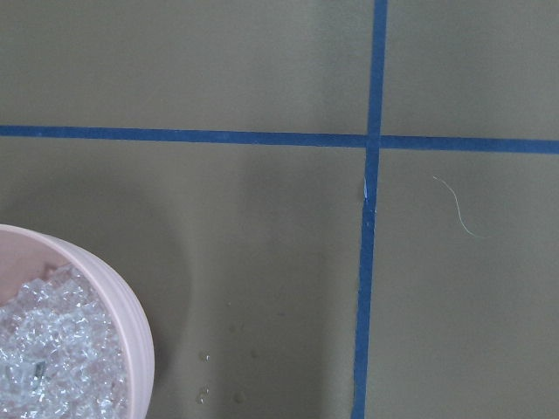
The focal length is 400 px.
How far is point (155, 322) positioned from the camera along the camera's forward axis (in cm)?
33.3

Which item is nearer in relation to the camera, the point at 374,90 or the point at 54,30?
the point at 374,90

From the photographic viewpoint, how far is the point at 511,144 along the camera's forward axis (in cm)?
30.0

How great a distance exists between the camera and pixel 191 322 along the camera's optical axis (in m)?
0.33

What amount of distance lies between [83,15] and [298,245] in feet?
0.92

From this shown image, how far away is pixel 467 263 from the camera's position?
0.986 feet

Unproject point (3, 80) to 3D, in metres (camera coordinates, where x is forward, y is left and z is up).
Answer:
(0.368, 0.253, 0.117)

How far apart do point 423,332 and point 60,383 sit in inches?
10.38

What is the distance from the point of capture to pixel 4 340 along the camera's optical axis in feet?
0.98

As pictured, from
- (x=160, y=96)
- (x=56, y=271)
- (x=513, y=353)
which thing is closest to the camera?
(x=513, y=353)

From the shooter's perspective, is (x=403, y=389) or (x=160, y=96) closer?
(x=403, y=389)

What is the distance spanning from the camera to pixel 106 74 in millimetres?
353

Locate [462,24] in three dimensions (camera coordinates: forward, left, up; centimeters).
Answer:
(31.0, -14.0, 14.1)

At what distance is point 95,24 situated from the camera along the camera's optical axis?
35.7 centimetres

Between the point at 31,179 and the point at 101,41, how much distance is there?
0.14 m

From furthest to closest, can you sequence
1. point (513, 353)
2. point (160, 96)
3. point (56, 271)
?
point (160, 96) → point (56, 271) → point (513, 353)

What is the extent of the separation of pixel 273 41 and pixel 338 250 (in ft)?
0.58

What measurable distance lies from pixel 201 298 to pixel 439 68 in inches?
10.26

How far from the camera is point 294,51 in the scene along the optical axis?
1.077 ft

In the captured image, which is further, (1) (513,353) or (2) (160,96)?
(2) (160,96)

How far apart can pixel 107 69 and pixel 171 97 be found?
0.215 feet

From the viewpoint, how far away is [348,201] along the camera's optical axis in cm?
31.5

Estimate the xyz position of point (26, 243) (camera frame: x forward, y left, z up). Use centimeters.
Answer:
(28.6, 18.0, -2.5)
